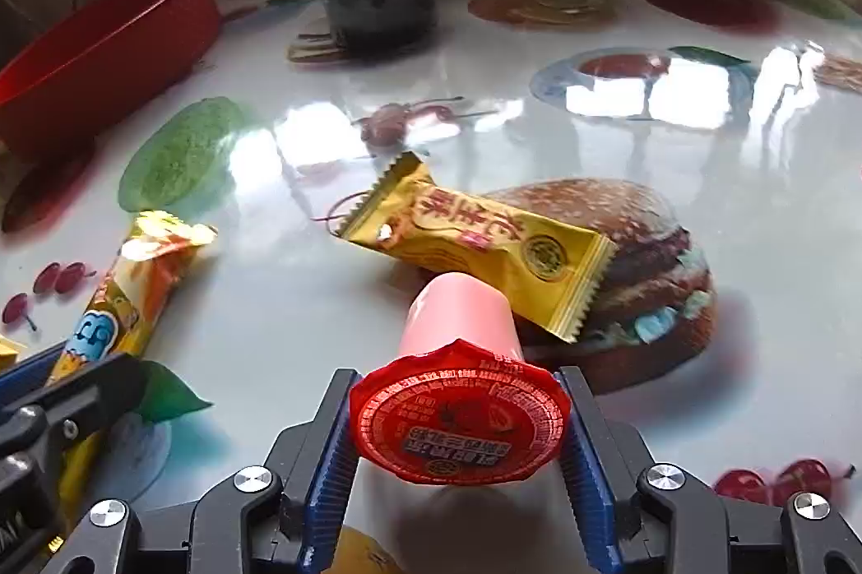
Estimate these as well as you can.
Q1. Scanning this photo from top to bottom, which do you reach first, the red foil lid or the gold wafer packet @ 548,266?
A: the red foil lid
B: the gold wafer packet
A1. B

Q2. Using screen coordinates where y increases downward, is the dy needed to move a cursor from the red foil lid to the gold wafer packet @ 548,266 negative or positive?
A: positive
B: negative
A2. B

